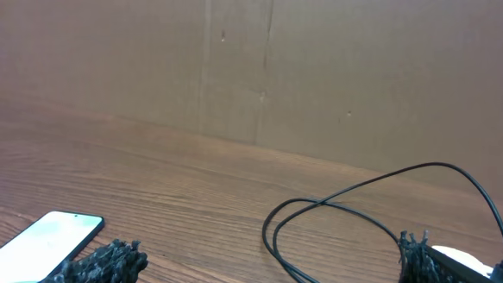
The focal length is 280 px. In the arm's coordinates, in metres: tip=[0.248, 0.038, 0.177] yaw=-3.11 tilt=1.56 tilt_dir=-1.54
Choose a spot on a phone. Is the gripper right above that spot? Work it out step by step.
Phone: pixel (53, 241)
Going straight down, the gripper lands: below the picture
Gap right in the picture ≈ -0.232 m
Gap up in the picture ≈ 0.172 m
Picture right, in the arm's axes = (cos(yaw), sin(yaw)) = (cos(-3.11), sin(-3.11)) = (-1.000, -0.032)
Picture up, in the arm's axes = (-sin(yaw), cos(yaw)) = (0.032, -1.000)
Move = gap right * picture right + gap up * picture up = -0.232 * (-1.000, -0.032) + 0.172 * (0.032, -1.000) = (0.238, -0.165) m
New position = tip + move = (0.248, 0.038) + (0.238, -0.165) = (0.486, -0.127) m
Distance to move = sqrt(0.238^2 + (-0.165)^2) = 0.290 m
Lined up (within 0.02 m)? 0.290 >= 0.02, so no
